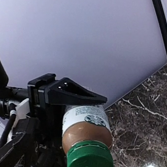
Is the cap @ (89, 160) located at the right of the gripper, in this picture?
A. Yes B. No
B

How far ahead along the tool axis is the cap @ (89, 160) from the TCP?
1.0 centimetres

